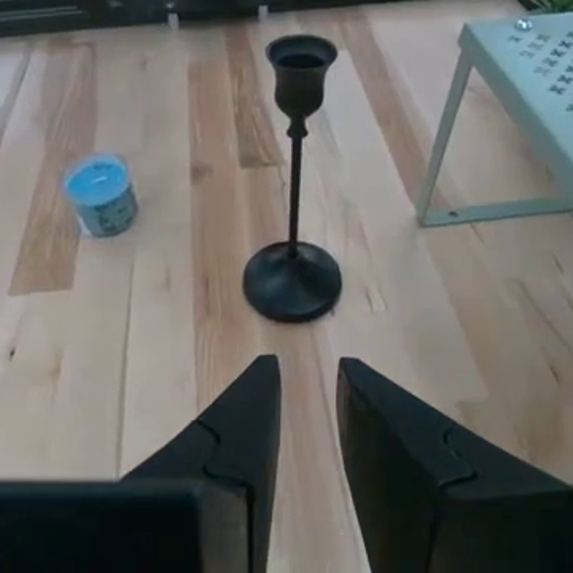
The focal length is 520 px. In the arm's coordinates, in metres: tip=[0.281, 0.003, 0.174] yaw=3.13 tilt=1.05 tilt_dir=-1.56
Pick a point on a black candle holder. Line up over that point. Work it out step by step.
Black candle holder: pixel (293, 271)
Going straight down, the gripper lands at: (296, 571)
Error right in the image ≈ 0.004 m
Error up in the image ≈ 0.177 m
Image right, in the arm's axes = (cos(yaw), sin(yaw)) = (cos(3.13), sin(3.13)) = (-1.000, 0.012)
Image up, in the arm's axes = (-sin(yaw), cos(yaw)) = (-0.012, -1.000)
Move = error right × image right + error up × image up = 0.004 × (-1.000, 0.012) + 0.177 × (-0.012, -1.000) = (-0.006, -0.177) m
Goal = tip + move = (0.281, 0.003) + (-0.006, -0.177) = (0.275, -0.174) m
Distance to move = √((-0.006)² + (-0.177)²) = 0.177 m
Lined up already (within 0.02 m)? 0.177 ≥ 0.02, so no
